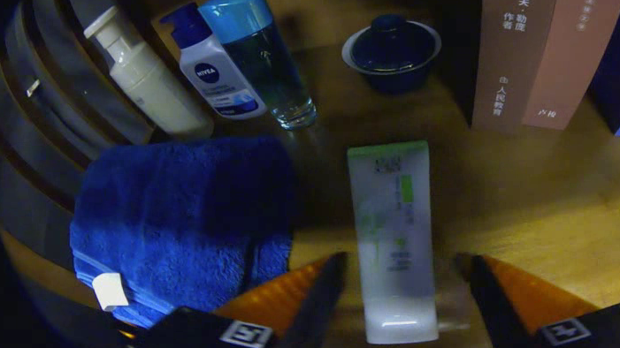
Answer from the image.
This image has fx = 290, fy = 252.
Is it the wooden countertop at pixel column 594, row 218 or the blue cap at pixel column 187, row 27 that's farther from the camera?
blue cap
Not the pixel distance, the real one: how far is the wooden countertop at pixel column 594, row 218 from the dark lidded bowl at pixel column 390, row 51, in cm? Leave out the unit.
19.0
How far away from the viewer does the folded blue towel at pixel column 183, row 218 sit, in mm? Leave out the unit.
153
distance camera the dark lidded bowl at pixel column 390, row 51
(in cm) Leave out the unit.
17.4
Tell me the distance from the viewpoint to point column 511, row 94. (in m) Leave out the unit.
0.135
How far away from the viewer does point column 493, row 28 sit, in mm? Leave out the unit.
100
